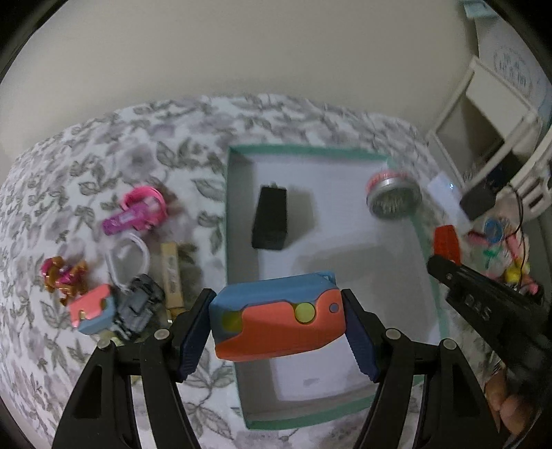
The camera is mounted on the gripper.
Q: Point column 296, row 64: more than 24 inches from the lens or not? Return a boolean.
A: false
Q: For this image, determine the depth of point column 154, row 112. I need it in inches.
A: Looks like 11.9 inches.
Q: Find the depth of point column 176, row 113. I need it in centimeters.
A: It's 30.2 centimeters away.
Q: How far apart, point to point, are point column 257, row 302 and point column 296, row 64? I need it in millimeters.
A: Around 412 millimeters.
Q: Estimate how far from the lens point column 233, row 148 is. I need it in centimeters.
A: Estimated at 23.4 centimeters.
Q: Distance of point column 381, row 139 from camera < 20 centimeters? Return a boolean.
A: false
